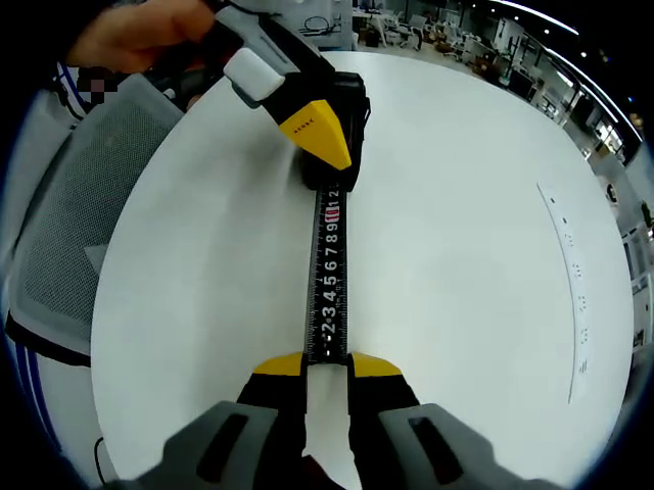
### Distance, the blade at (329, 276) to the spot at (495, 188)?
20.7 centimeters

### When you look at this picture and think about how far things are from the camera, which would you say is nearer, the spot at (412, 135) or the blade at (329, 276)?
the blade at (329, 276)

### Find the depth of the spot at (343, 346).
11.2 centimeters

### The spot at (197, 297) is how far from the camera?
14.2 centimeters

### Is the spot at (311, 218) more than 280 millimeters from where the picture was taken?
no

